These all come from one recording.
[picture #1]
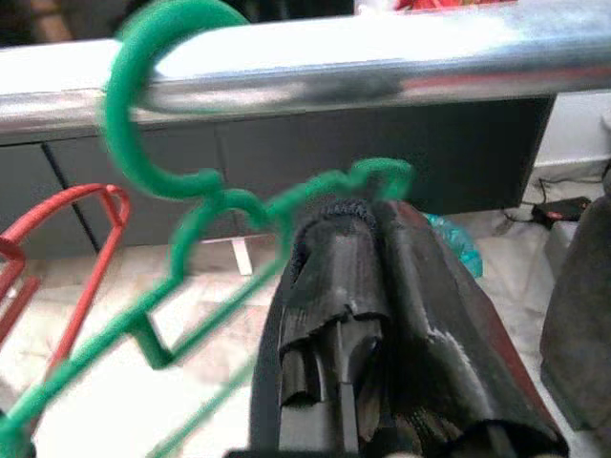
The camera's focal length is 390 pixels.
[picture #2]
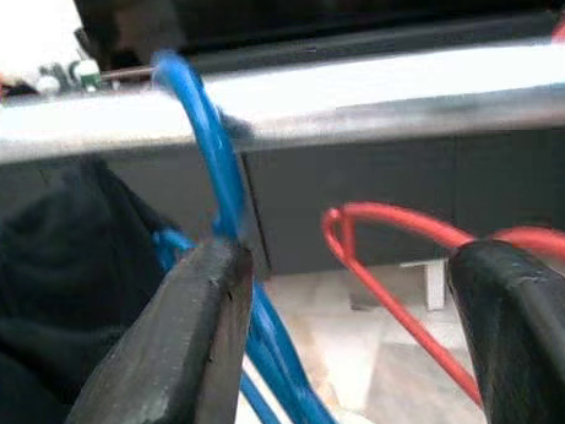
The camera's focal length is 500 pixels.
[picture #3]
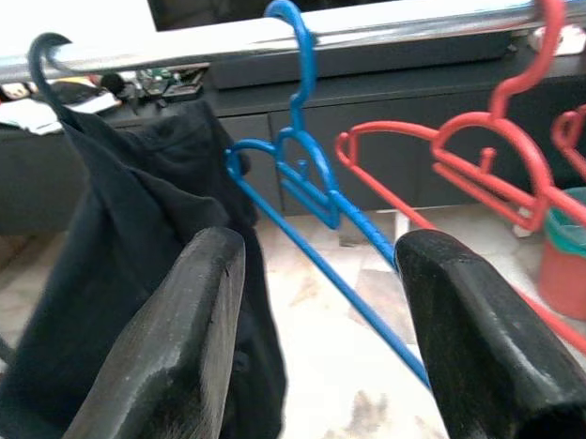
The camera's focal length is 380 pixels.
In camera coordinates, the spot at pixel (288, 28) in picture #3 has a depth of 22.6 centimetres.
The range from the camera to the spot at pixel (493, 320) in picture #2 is 7.7 centimetres.
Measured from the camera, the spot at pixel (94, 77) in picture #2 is 112.9 centimetres away.
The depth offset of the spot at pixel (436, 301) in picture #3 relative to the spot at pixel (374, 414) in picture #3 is -76.1 centimetres.
